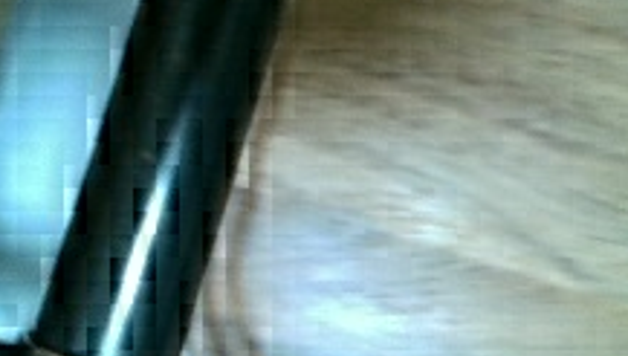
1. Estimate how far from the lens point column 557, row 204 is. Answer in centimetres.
20.3 centimetres, roughly.
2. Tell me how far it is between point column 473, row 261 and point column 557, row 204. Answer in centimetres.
Roughly 2.3 centimetres.
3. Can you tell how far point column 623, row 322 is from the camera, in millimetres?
Approximately 203 millimetres.
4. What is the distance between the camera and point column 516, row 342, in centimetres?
It's about 20.2 centimetres away.
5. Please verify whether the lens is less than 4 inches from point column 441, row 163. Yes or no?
No.
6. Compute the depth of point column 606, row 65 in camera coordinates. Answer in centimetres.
20.5 centimetres.
